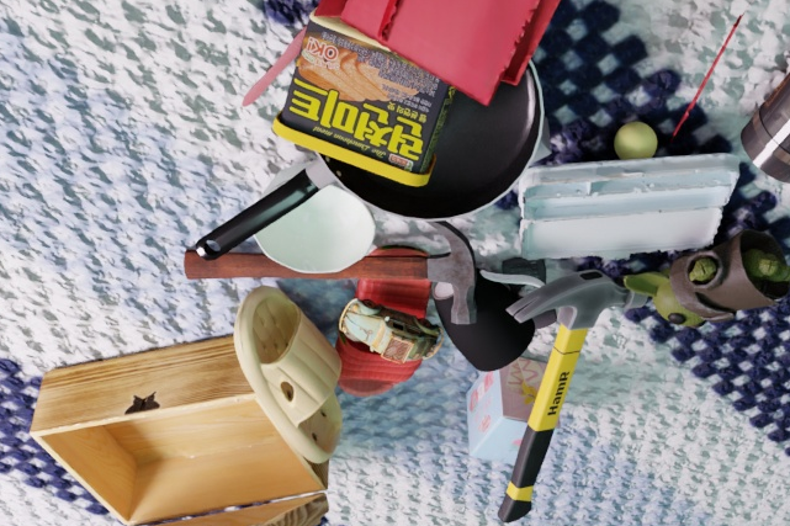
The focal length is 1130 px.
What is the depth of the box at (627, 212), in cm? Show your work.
Opposite edges: (520, 216), (729, 200)
Physical size parallel to the image plane ≈ 20.7 cm
Size in the image = sqrt((729 - 520)^2 + (216 - 200)^2) = 210 px
Depth = focal length * physical size / size in the image = 1130 * 20.7 / 210 = 111.4 cm
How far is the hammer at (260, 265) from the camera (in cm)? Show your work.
Opposite edges: (185, 254), (474, 302)
Physical size parallel to the image plane ≈ 29.8 cm
Size in the image = sqrt((474 - 185)^2 + (302 - 254)^2) = 293 px
Depth = focal length * physical size / size in the image = 1130 * 29.8 / 293 = 114.9 cm
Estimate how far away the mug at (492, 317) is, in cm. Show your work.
Opposite edges: (475, 272), (528, 347)
Physical size parallel to the image plane ≈ 9.7 cm
Size in the image = sqrt((528 - 475)^2 + (347 - 272)^2) = 92 px
Depth = focal length * physical size / size in the image = 1130 * 9.7 / 92 = 119.1 cm
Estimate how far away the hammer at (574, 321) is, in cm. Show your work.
Opposite edges: (627, 288), (500, 518)
Physical size parallel to the image plane ≈ 28.9 cm
Size in the image = sqrt((627 - 500)^2 + (518 - 288)^2) = 263 px
Depth = focal length * physical size / size in the image = 1130 * 28.9 / 263 = 124.2 cm
